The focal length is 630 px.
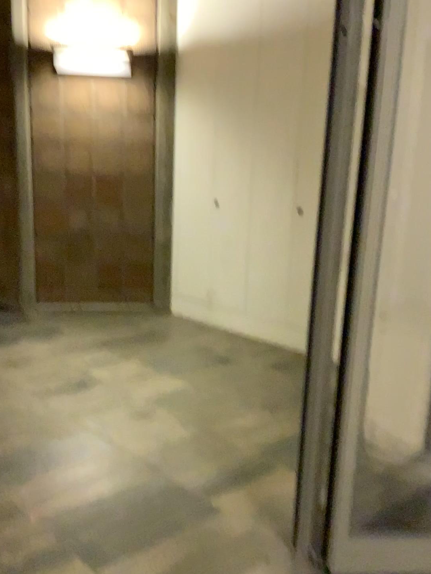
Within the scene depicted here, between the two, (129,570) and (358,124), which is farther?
(129,570)

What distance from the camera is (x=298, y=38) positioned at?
4.36 m

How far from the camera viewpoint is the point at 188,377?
3.97m

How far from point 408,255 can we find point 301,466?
3.78 ft

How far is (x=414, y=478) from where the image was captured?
263 cm

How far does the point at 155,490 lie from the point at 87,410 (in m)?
0.93

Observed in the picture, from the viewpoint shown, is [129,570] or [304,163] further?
[304,163]

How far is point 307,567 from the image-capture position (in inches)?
83.4

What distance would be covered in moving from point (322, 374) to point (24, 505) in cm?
128

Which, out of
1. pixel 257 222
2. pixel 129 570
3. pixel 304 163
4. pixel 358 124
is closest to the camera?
pixel 358 124

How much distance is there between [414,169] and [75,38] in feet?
10.6

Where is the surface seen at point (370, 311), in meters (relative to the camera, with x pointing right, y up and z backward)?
(0.47, -0.08, -1.95)

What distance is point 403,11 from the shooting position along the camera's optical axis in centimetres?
268

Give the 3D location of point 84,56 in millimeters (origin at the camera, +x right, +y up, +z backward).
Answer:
(-998, 1757, -4872)

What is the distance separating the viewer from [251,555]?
7.12 feet

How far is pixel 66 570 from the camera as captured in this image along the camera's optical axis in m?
2.03

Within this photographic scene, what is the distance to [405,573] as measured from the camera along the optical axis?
2.12 meters

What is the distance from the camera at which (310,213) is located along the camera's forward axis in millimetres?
4424

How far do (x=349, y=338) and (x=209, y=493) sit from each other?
102 cm

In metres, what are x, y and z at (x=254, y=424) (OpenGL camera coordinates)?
(0.20, -0.72, -3.30)

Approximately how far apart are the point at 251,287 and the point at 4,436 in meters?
2.47

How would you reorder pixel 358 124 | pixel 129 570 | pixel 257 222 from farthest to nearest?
1. pixel 257 222
2. pixel 129 570
3. pixel 358 124
